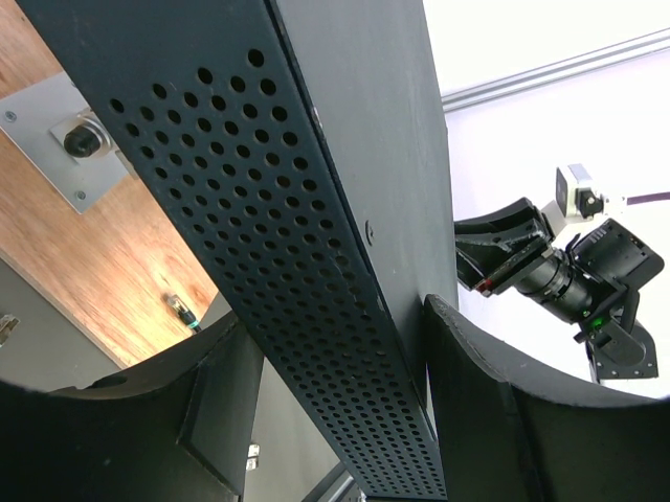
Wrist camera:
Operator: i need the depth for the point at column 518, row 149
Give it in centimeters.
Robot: About 87.0 centimeters from the camera.
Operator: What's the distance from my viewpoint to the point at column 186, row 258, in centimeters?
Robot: Maybe 45.9 centimeters.
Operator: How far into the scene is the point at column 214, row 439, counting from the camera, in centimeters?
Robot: Estimated at 8.7 centimeters.
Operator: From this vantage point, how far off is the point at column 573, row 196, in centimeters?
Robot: It's about 38.9 centimeters away.
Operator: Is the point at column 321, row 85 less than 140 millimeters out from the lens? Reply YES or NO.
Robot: YES.
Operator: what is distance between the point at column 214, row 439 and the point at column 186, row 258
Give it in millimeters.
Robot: Close to 401 millimeters.
